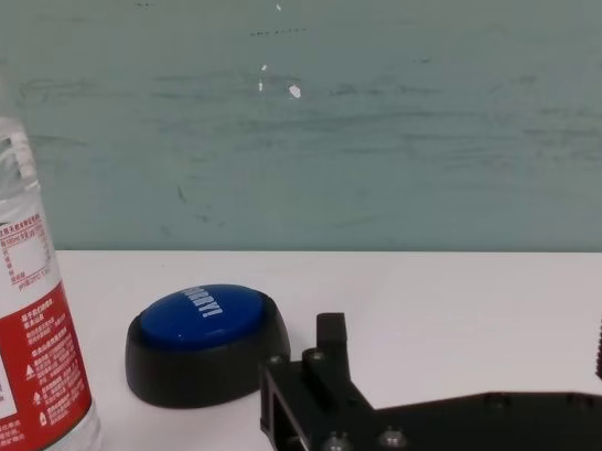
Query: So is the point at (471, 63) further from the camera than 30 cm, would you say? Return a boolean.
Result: True
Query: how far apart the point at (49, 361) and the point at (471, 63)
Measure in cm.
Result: 33 cm
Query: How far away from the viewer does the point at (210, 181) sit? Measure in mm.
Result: 530 mm
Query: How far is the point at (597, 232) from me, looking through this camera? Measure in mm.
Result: 462 mm
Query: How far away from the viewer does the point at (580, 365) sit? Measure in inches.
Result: 13 in
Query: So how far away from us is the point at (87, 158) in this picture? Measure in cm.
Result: 56 cm
